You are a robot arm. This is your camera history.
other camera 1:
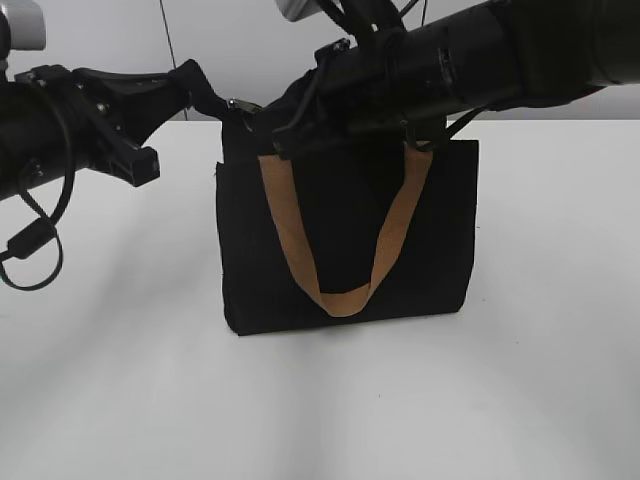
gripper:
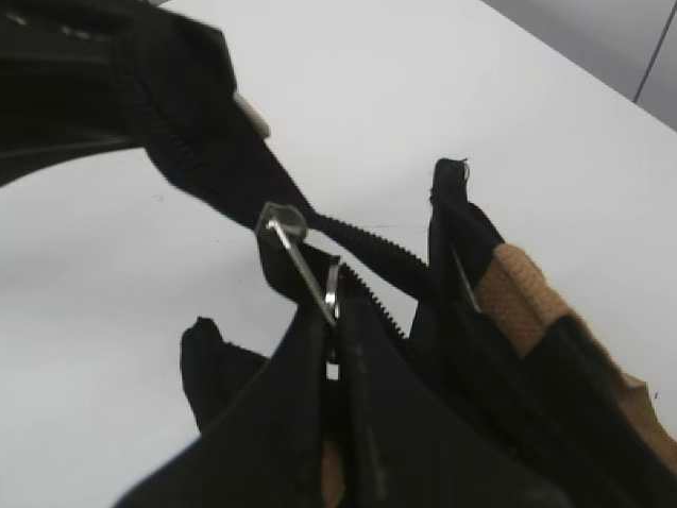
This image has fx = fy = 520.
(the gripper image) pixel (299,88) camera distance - 44.8 cm.
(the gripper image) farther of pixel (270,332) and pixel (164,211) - Pixel (164,211).
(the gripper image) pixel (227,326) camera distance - 33.3 cm.
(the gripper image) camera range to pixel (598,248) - 31.7 cm.
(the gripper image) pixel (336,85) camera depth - 44.1 cm.
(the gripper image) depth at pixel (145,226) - 39.2 cm.
